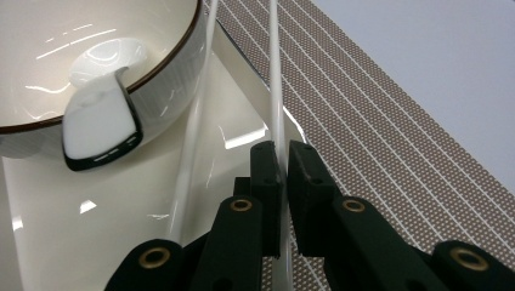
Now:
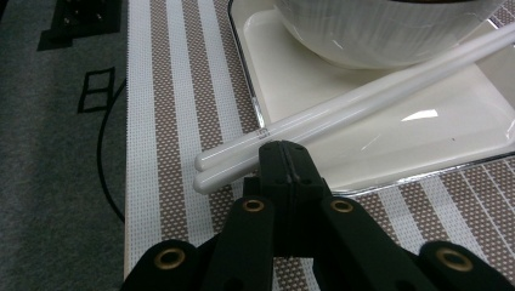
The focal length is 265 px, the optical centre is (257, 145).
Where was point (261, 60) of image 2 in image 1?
[17, 158]
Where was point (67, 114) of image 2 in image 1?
out of view
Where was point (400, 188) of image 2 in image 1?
hidden
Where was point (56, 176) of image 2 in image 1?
out of view
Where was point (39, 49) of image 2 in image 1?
out of view
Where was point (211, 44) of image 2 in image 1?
out of view
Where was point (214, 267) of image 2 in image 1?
on the gripper
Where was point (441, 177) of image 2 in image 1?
hidden
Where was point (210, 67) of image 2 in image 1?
out of view
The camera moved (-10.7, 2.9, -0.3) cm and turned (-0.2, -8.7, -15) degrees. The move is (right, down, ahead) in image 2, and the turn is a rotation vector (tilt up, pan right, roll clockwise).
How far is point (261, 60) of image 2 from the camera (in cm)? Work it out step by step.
In image 1: (17, 158)
Lens distortion: small
Without the rotation = (17, 158) rotated by (0.2, 8.7, 15) degrees = (86, 105)
Shift in x = 86 - 261 = -175 px
Pixels from centre = 86 - 257 = -171 px
Depth = (focal length · move right - pixels from centre · move ahead) / shift = (265 · (-10.7) - (-171) · (-0.3)) / (-175) = (-2835.5 - 51.3) / (-175) = -2886.8 / (-175) = 16.5 cm
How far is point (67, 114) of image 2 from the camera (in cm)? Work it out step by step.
In image 1: out of view, so can't triangulate
Depth ≈ 95.7 cm
